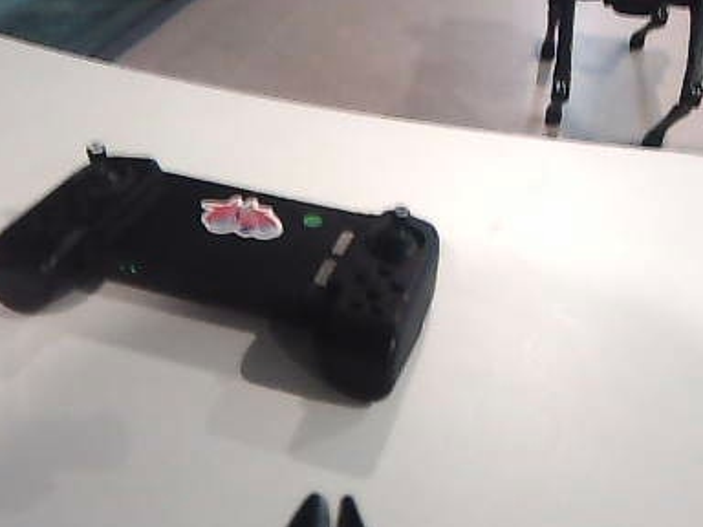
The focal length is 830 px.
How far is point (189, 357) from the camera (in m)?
0.404
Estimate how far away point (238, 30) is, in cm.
237.5
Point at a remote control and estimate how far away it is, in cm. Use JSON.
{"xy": [341, 273], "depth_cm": 40.0}
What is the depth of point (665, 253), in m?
0.484
